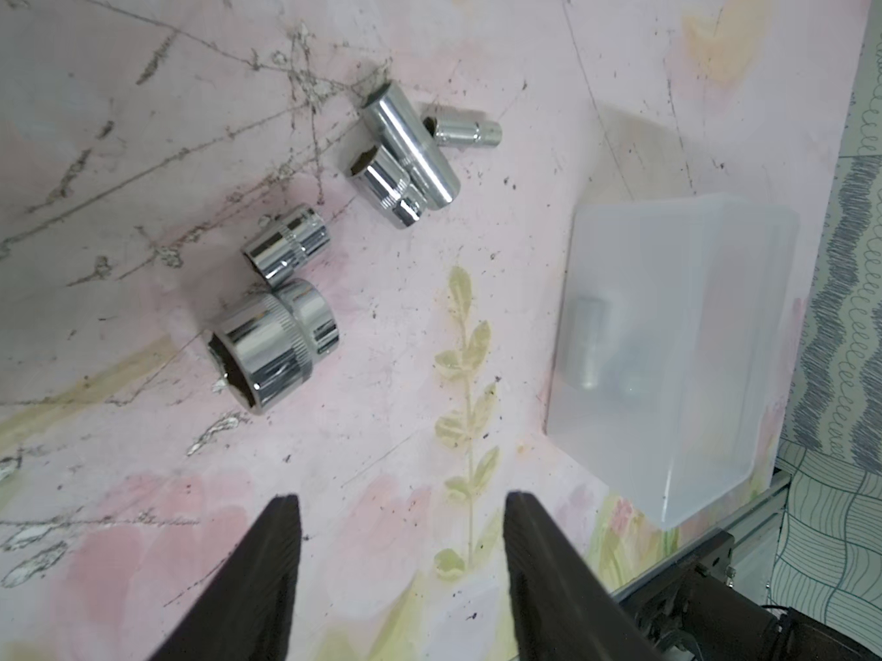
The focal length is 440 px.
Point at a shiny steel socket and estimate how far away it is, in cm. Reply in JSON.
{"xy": [269, 340], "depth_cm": 12.7}
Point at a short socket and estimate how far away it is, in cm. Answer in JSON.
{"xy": [381, 180], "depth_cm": 15.6}
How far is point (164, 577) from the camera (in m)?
0.150
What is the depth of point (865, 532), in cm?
53.4
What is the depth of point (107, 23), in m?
0.119
